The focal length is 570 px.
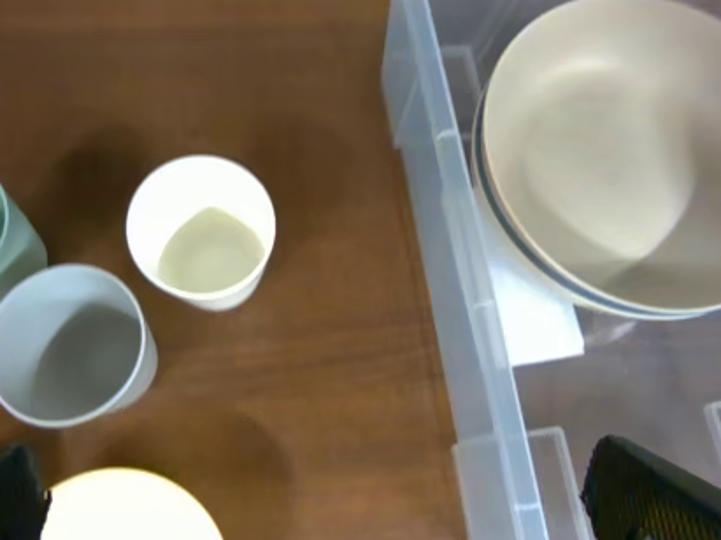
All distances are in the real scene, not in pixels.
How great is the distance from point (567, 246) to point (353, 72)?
19.8 centimetres

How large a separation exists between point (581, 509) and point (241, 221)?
0.277 metres

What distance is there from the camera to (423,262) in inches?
15.40

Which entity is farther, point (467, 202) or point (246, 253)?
point (246, 253)

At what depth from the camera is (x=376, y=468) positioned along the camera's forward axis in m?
0.350

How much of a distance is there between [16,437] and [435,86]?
309mm

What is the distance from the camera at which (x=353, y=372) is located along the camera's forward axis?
1.196 feet

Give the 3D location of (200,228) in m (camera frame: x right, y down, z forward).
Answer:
(-0.103, -0.026, 0.359)

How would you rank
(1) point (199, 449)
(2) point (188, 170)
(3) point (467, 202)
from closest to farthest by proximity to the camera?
1. (3) point (467, 202)
2. (2) point (188, 170)
3. (1) point (199, 449)

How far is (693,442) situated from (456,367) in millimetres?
171

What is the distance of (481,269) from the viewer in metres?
0.248

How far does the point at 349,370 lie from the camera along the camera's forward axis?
36.5cm

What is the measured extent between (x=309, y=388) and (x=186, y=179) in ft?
0.486

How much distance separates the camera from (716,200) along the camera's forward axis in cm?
38.7

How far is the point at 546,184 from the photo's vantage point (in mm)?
392

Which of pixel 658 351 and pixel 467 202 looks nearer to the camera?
pixel 467 202

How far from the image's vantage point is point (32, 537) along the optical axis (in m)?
0.089

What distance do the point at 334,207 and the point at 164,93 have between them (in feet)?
0.490

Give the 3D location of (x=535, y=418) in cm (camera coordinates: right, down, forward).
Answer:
(11.1, 9.5, 37.1)

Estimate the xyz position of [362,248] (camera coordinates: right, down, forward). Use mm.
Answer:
(0, -15, 388)

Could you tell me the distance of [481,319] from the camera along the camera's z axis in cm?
24.3

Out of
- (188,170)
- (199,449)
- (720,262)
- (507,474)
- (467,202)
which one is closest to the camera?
(507,474)

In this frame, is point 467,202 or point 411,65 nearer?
point 467,202
